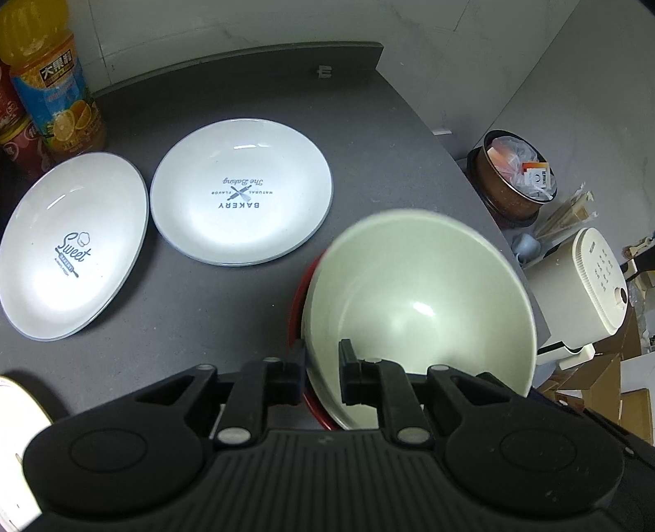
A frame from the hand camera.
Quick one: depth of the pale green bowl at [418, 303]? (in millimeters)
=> Maybe 199mm.
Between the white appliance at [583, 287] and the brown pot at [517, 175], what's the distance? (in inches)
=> Straight line: 12.3in.
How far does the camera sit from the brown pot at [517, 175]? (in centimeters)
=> About 56.4cm from the camera.
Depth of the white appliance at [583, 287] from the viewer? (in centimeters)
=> 35.6cm from the camera.
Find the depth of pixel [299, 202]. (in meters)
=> Approximately 0.282m.
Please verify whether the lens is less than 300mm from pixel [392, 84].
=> no
